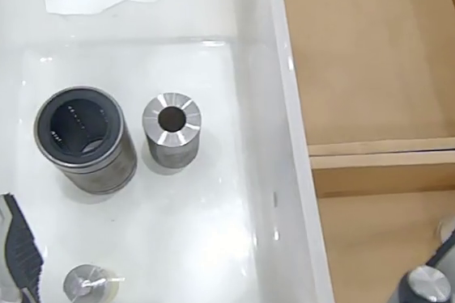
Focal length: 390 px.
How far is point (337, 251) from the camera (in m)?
0.284
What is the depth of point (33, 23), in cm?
28.3
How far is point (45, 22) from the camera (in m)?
0.283
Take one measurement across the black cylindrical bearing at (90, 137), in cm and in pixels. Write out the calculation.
True size ≈ 4.9 cm
Endpoints: (60, 170), (119, 107)
Size in pixels = √((119 - 60)² + (170 - 107)²) = 86 px
